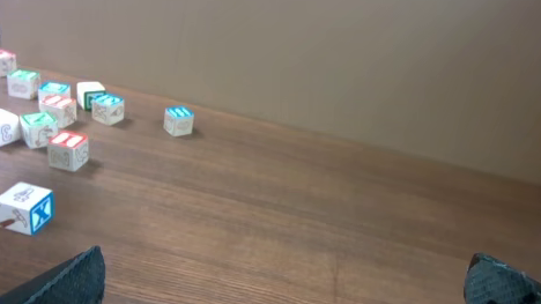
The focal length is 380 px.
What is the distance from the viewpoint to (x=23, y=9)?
596 millimetres

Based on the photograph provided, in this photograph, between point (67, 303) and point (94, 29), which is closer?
point (67, 303)

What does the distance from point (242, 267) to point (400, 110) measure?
40.5 cm

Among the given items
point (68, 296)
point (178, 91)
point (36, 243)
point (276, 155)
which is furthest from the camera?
point (178, 91)

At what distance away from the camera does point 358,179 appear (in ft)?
1.729

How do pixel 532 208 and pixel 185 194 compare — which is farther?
pixel 532 208

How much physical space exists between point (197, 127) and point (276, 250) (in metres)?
0.260

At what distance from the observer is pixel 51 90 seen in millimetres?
503

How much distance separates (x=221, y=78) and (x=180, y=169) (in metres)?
0.218

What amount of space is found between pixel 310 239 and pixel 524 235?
31.3cm

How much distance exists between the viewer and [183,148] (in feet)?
1.648

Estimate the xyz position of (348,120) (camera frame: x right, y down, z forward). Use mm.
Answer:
(134, -53, 633)

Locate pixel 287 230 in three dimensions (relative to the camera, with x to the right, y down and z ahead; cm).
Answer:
(1.8, 8.3, 40.0)

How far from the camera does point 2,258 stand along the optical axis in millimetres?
300

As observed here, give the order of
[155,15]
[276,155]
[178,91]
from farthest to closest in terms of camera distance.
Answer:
[178,91], [155,15], [276,155]

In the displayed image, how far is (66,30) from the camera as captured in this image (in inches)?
23.85

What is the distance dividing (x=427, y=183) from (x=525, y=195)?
184 millimetres

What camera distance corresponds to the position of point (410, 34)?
1.830 ft

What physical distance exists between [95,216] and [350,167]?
348mm

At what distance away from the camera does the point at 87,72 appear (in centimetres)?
63.6

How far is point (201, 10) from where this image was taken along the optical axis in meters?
0.572

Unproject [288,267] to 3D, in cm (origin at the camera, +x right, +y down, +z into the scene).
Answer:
(1.7, 10.7, 35.3)
